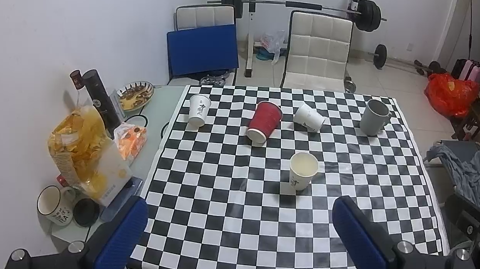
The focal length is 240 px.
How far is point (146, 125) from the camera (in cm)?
78.3
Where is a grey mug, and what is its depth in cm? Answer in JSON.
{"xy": [375, 117], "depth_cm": 67.6}
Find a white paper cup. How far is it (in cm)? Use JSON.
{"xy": [309, 117], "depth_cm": 71.8}
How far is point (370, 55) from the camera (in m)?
2.510
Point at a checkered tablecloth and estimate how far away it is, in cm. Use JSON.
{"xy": [237, 234], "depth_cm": 52.2}
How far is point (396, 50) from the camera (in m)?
2.395
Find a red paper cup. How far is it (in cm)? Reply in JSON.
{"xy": [264, 118], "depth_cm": 69.5}
